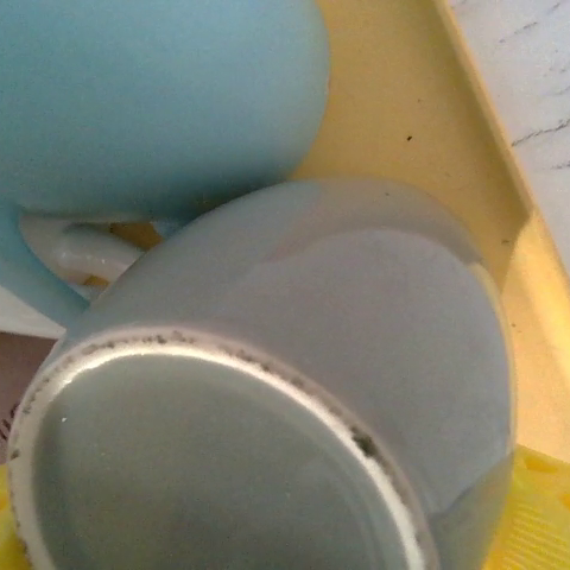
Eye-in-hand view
**Question:** Along the gripper's forward direction, how far do the fingertips have left to the yellow tray near [405, 119] in m? A rough figure will do.
**Answer:** 0.07 meters.

**Question:** lateral/vertical alignment correction for the light blue mug near [107, 95]
Give it in m. A rough figure will do.
**Answer:** Left 0.03 meters; up 0.07 meters.

**Question:** Gripper-to-yellow tray near [405, 119] alignment offset, please. Give it in m. A rough figure will do.
**Answer:** Right 0.03 meters; up 0.06 meters.

